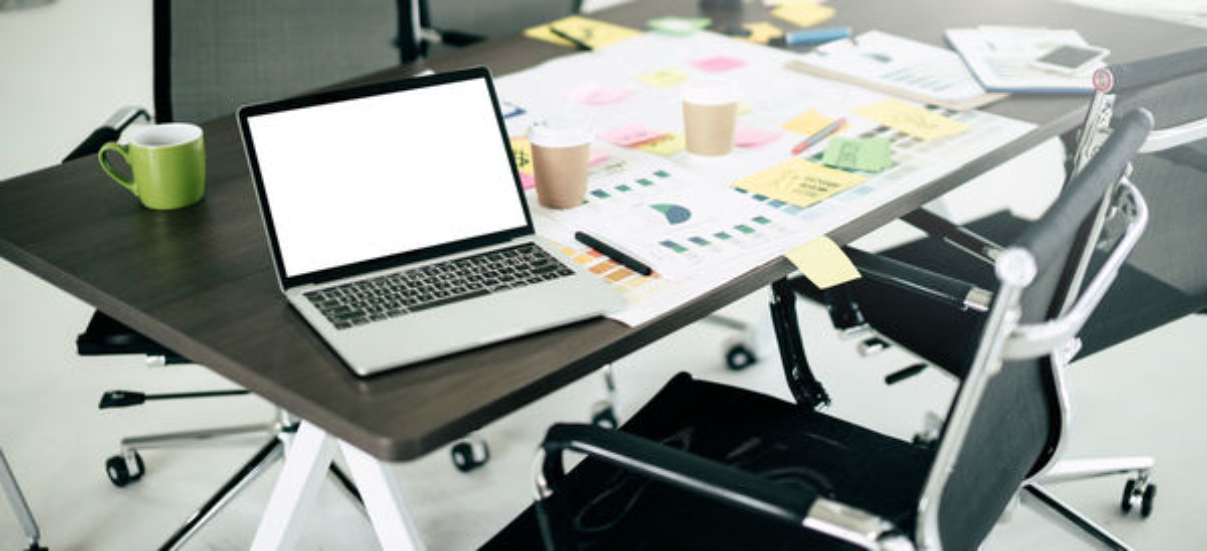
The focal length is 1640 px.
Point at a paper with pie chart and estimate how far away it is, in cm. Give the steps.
Position in the image: (678, 220)
Edge pixels: (550, 212), (803, 238)
Size in pixels = √((803 − 550)² + (238 − 212)²) = 254 px
Physical size ≈ 28.4 cm
Distance = focal length × physical size / size in pixels = 1640 × 28.4 / 254 = 183.4 cm
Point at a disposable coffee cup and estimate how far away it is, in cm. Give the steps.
Position in the image: (560, 161)
Edge pixels: (560, 117), (560, 208)
Size in pixels = 208 − 117 = 91 px
Physical size ≈ 10.1 cm
Distance = focal length × physical size / size in pixels = 1640 × 10.1 / 91 = 182.0 cm
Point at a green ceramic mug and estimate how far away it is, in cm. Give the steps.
Position in the image: (161, 165)
Edge pixels: (99, 153), (204, 173)
Size in pixels = √((204 − 99)² + (173 − 153)²) = 107 px
Physical size ≈ 11.8 cm
Distance = focal length × physical size / size in pixels = 1640 × 11.8 / 107 = 180.9 cm
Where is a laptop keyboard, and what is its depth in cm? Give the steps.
Position in the image: (435, 286)
Edge pixels: (318, 310), (560, 262)
Size in pixels = √((560 − 318)² + (310 − 262)²) = 247 px
Physical size ≈ 25.0 cm
Distance = focal length × physical size / size in pixels = 1640 × 25.0 / 247 = 166.0 cm
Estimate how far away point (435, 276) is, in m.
1.682
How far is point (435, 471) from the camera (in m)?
2.413
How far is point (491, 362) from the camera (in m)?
1.565
